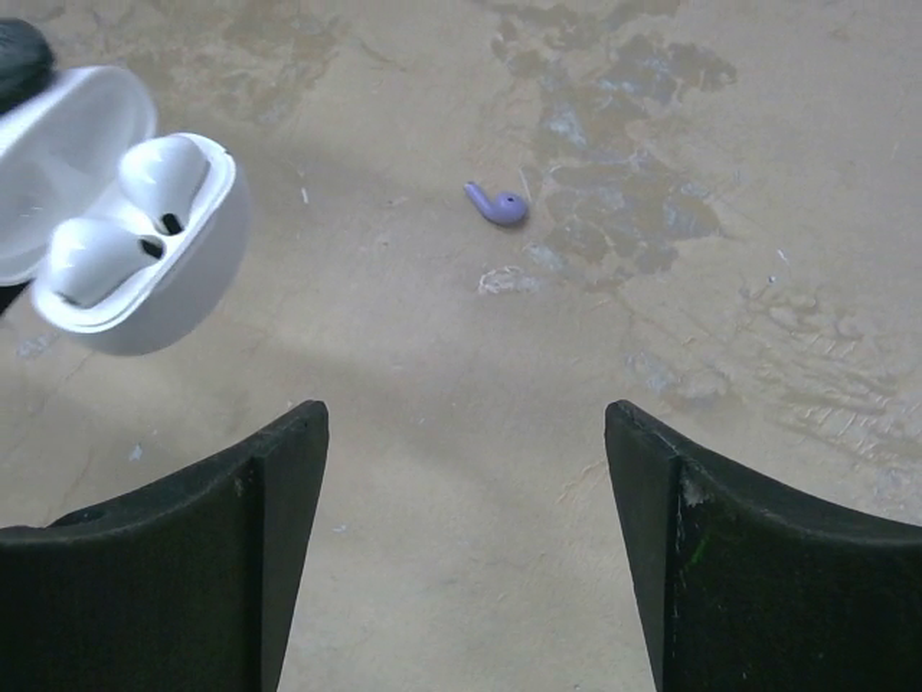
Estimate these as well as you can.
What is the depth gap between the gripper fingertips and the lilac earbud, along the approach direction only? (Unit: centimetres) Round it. 14 centimeters.
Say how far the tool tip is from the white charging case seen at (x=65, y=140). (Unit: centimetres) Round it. 10 centimeters.
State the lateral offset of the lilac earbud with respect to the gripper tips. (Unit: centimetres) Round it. 2 centimeters right.
